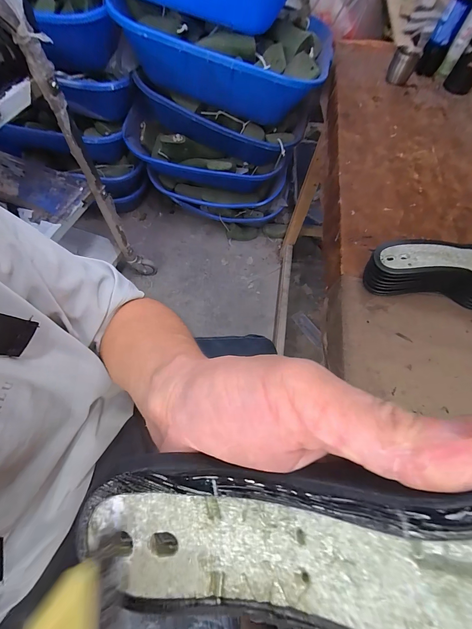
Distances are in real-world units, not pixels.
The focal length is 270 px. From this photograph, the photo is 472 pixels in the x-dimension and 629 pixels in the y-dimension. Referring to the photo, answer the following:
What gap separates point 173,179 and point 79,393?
1.089 metres

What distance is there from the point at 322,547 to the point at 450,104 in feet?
3.233

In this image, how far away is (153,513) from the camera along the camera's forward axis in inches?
4.06

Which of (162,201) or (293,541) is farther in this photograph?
(162,201)

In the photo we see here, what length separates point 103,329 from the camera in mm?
267

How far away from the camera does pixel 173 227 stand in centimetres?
136.5

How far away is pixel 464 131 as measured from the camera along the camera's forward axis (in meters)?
0.623

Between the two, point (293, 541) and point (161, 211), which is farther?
point (161, 211)

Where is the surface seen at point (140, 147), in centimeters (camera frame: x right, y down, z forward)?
(-35.8, -62.8, 102.5)

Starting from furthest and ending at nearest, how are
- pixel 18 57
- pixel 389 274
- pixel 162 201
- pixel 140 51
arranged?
pixel 162 201 > pixel 140 51 > pixel 18 57 > pixel 389 274

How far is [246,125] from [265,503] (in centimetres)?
102.2

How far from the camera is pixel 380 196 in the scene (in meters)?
0.524

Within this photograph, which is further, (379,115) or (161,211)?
(161,211)

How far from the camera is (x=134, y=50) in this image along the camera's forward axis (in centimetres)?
75.4

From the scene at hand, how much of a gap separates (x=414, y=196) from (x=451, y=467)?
24.02 inches

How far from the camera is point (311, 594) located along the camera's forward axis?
0.086m

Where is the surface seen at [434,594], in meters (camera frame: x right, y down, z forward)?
(0.051, 0.072, 0.070)

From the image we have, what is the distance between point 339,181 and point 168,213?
1.055 m

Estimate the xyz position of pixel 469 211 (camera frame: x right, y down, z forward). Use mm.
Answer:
(446, -197, 521)

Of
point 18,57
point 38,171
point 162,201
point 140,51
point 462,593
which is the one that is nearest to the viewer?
point 462,593

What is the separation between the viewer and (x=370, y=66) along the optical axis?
2.366 feet

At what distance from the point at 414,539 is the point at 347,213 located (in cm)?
52.1

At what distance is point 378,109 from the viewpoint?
0.642 metres
